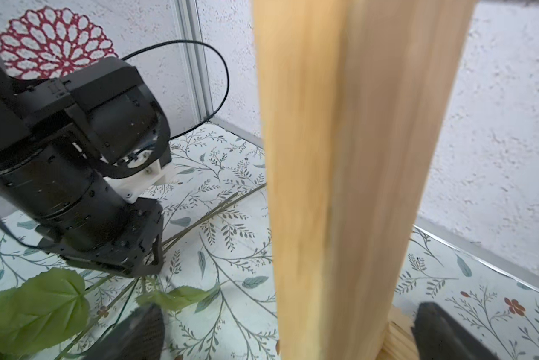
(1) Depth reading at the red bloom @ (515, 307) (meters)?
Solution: 0.312
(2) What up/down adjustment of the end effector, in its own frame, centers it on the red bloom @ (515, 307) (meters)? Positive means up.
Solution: -0.188
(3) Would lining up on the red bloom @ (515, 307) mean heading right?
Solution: Yep.
